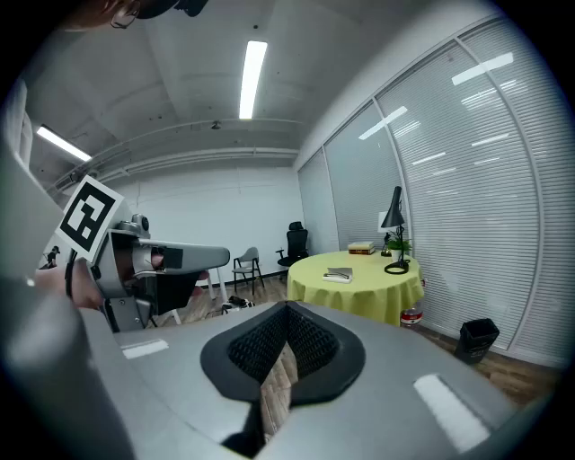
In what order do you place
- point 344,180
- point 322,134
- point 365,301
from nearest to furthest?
point 365,301 → point 344,180 → point 322,134

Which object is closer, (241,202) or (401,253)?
(401,253)

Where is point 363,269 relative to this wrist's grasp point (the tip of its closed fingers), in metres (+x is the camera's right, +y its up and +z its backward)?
(0.522, -0.208, -0.735)

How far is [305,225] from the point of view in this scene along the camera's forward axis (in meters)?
3.143

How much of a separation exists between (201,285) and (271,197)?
2.532 metres

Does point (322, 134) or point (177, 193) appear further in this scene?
point (177, 193)

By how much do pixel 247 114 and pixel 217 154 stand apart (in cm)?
111.4

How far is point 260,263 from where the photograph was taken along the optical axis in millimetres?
2958

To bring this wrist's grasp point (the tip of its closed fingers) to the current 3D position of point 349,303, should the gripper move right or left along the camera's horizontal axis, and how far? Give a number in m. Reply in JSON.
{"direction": "right", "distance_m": 0.302}

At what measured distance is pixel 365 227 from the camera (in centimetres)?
155.7

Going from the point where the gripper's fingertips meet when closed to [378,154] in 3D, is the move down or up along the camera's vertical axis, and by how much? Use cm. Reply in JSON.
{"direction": "up", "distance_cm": 87.9}

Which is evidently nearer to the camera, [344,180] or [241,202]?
[344,180]

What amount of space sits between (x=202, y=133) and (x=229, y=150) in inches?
42.60

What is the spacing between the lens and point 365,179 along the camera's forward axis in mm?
1446

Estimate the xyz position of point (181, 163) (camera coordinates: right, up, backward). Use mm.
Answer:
(-2181, 1386, -2177)

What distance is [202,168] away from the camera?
2.713 meters

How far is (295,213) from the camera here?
10.449 feet

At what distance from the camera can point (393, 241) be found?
32.15 inches

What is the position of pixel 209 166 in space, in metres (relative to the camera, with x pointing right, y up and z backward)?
(-1.839, 1.514, -2.763)

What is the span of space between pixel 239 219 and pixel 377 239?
8.549ft

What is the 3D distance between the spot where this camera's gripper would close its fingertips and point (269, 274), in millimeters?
3053

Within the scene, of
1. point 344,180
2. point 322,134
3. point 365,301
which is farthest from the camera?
point 322,134

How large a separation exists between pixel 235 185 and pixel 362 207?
2.634 meters

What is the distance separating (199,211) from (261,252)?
1.665m

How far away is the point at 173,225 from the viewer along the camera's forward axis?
8.163 ft

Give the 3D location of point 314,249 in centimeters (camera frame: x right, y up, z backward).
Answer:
(55.8, -39.6, -286.9)

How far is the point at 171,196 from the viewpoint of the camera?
8.165 ft
